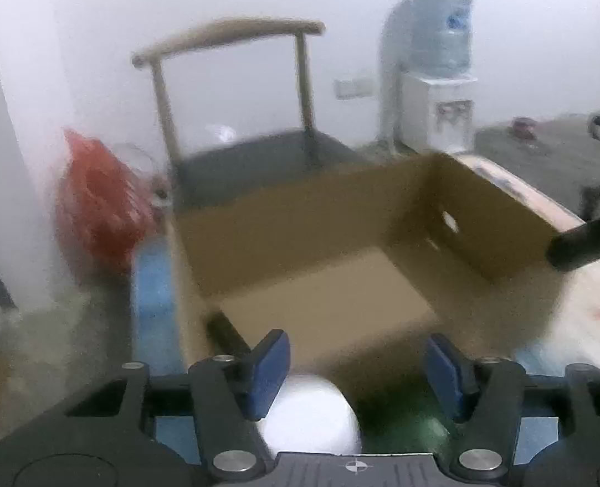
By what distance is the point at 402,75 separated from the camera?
1.774m

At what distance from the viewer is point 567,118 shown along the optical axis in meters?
2.172

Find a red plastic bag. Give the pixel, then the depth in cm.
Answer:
[97,200], 112.1 cm

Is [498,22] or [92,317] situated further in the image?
[498,22]

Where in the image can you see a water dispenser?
(437, 61)

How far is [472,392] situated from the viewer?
3.50 inches

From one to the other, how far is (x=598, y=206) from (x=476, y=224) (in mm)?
608

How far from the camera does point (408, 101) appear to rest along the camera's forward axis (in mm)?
1799

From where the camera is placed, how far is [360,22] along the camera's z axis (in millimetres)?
1622

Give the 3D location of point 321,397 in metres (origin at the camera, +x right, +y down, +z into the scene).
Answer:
(0.010, 0.087, 0.225)

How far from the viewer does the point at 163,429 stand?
0.335 metres

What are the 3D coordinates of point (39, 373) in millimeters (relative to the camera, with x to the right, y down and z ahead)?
(-784, 372, 1015)

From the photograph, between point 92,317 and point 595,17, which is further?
point 595,17

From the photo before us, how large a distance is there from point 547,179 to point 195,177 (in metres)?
1.486

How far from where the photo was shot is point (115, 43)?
1.423 metres

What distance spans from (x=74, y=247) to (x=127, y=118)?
25.89 inches

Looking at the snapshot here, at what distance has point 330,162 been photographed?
0.847 meters

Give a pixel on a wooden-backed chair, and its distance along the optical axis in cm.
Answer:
(241,100), 171.6 cm

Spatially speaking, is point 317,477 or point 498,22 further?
point 498,22

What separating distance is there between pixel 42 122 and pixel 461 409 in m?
1.462
